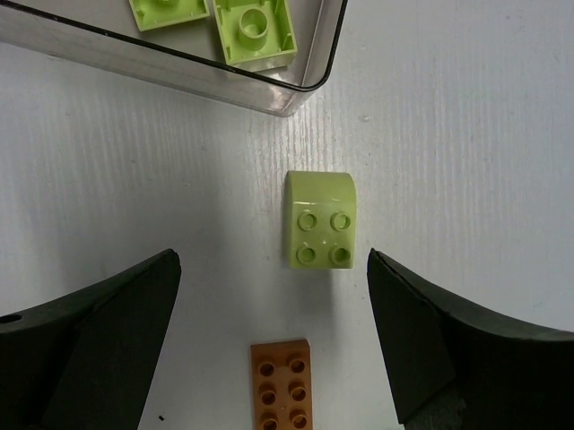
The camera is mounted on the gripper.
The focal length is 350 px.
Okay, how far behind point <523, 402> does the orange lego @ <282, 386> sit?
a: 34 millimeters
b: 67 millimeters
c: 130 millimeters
c
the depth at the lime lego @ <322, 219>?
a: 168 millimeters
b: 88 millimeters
a
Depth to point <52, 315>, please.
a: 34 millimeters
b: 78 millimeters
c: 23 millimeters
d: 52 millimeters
b
